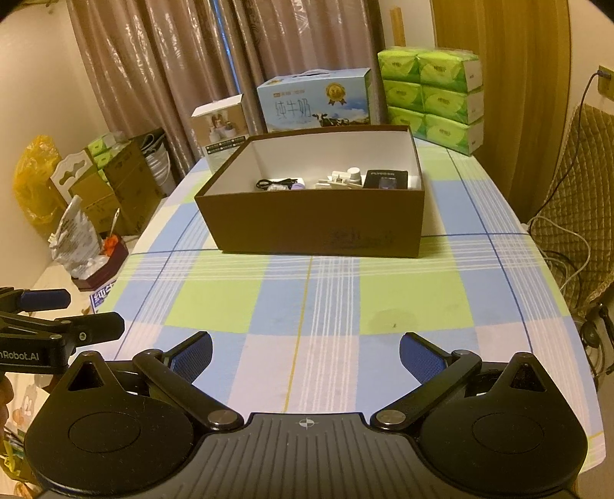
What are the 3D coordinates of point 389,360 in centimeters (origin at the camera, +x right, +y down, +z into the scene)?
(9.5, 10.9, 30.5)

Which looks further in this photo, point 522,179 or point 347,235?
point 522,179

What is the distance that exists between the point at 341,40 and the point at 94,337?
1609 millimetres

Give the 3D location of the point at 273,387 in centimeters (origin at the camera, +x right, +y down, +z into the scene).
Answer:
(-3.8, 14.1, 30.7)

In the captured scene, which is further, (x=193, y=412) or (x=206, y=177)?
(x=206, y=177)

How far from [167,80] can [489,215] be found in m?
1.704

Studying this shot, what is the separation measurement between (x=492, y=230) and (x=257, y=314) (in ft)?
1.334

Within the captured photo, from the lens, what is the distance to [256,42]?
1.155 m

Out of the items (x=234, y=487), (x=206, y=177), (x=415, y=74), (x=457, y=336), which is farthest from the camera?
(x=206, y=177)

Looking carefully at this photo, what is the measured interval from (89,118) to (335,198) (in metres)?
2.016

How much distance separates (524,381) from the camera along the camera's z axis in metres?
0.063

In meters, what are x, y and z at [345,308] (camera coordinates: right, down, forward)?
(0.051, 0.057, 0.372)

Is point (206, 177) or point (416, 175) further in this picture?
point (206, 177)

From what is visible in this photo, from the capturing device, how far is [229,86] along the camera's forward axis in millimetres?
1298

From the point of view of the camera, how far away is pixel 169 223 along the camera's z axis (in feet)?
1.998

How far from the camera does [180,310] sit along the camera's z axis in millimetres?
419

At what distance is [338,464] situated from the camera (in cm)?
4.3

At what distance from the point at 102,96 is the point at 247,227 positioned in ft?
5.999

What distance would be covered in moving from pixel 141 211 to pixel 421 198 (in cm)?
133.7

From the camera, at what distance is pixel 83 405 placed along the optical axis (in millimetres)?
48

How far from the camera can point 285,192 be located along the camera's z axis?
375 millimetres

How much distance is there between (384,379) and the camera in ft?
0.949

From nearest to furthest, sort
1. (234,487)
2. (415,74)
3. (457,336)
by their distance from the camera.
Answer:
(234,487), (457,336), (415,74)
